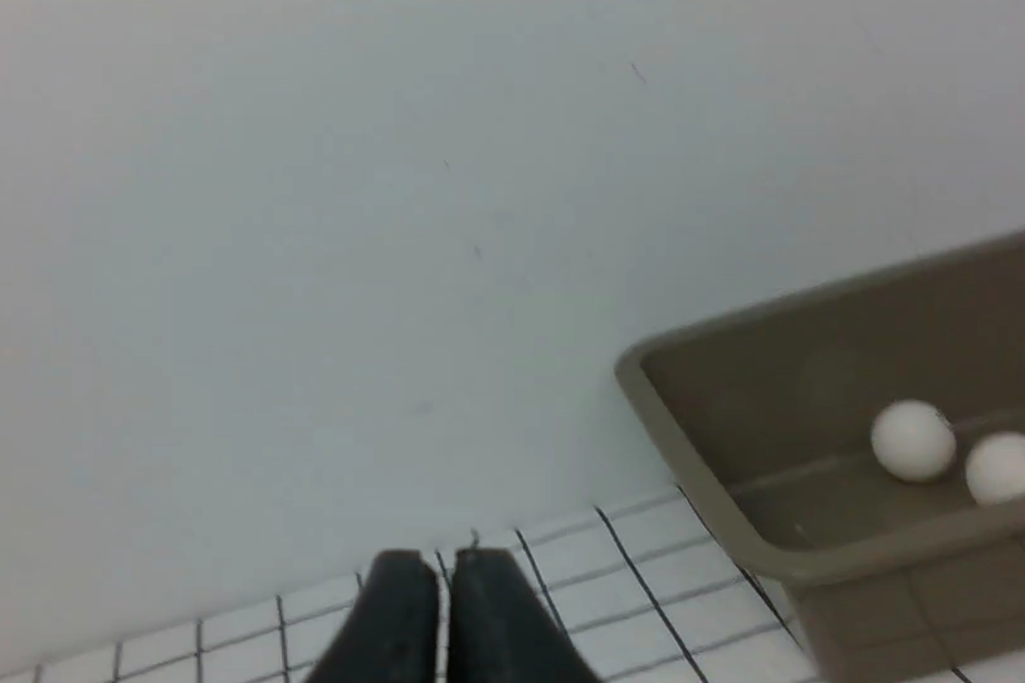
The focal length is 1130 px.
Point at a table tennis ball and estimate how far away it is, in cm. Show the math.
Location: (913, 438)
Edge pixels: (888, 408), (938, 474)
Apparent size = sqrt((938 - 888)^2 + (474 - 408)^2) = 83 px
Physical size: about 4.0 cm
Distance from the camera = focal length * physical size / apparent size = 1130 * 4.0 / 83 = 54.5 cm
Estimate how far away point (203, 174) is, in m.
0.521
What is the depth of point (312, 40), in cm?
50.0
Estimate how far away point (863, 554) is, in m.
0.407
